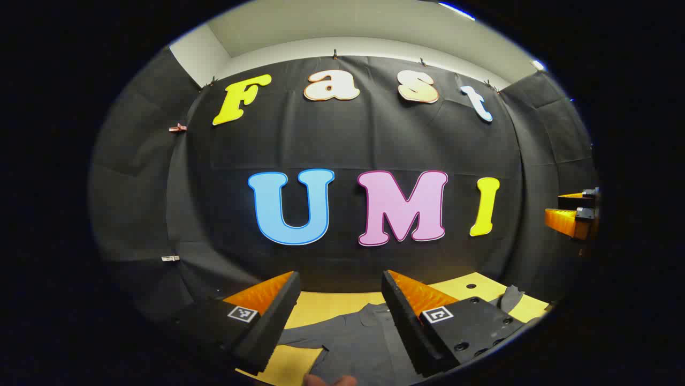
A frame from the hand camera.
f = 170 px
Comparing the bench at x=342, y=303 with pixel x=306, y=291, the object at greater depth is pixel x=306, y=291.
From the viewpoint of this photo, pixel x=326, y=306 is 581 mm away.
From the lens, pixel x=279, y=316 is about 76 mm away.
The estimated depth of pixel x=367, y=220 from the camera is 595 mm.
Pixel x=245, y=269 sits 660 mm from the camera.
Pixel x=288, y=195 appears at a camera distance of 599 mm.
From the lens, pixel x=474, y=116 is about 560 mm away.
The segment joining pixel x=279, y=316 and the bench at x=342, y=303 has a length of 689 mm.
